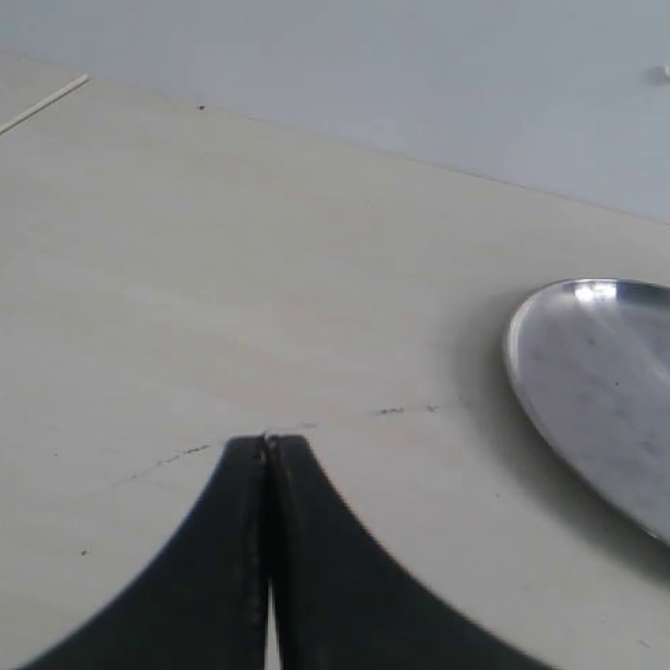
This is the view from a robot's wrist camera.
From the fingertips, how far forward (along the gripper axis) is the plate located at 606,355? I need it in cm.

30.9 cm

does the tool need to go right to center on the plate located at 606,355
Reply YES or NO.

YES

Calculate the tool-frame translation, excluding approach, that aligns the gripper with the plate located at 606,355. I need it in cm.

right by 22.4 cm; down by 11.7 cm

